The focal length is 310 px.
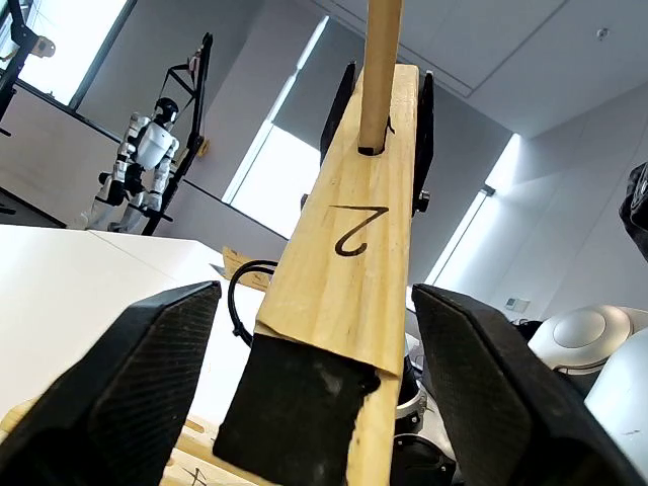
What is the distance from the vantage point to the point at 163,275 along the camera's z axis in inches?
29.11

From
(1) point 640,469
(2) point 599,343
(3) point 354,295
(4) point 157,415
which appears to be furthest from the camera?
(2) point 599,343

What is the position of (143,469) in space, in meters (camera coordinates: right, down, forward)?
(-0.037, 0.042, 0.063)

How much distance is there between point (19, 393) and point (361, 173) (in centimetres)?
34.9

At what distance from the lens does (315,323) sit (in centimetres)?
8.7

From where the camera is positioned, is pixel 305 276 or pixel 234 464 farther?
pixel 305 276

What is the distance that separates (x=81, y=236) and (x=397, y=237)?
2.676 feet

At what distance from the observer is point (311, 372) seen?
0.267 feet

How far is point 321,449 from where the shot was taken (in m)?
0.072

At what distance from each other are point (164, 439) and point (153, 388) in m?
0.015

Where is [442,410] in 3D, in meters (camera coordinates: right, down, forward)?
(0.032, 0.039, 0.083)

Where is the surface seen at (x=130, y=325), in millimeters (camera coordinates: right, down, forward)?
(-40, 13, 64)

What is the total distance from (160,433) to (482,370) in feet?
0.233

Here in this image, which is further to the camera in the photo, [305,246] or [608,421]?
[608,421]

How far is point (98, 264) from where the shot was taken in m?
0.603

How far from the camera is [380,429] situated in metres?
0.074

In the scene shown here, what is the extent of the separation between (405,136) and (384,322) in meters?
0.093

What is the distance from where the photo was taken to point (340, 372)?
8.1 cm

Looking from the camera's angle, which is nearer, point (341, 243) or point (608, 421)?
point (341, 243)

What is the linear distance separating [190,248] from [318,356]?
121.1cm

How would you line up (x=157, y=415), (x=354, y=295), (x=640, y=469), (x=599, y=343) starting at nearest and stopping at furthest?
(x=157, y=415)
(x=354, y=295)
(x=640, y=469)
(x=599, y=343)

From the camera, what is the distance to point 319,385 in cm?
8.0

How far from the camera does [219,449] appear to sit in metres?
0.074
